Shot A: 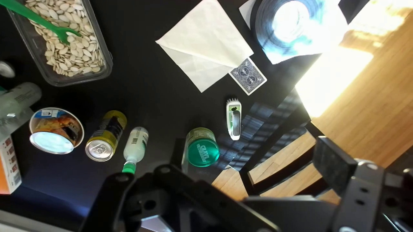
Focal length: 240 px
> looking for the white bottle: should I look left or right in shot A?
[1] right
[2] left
2
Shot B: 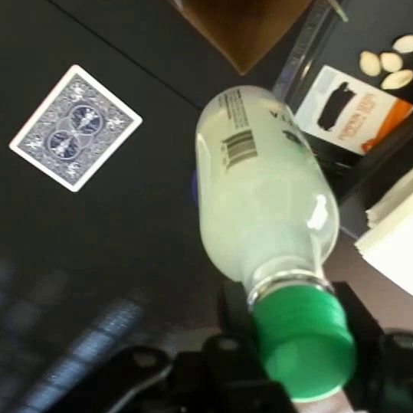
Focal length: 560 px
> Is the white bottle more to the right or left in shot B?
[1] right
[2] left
1
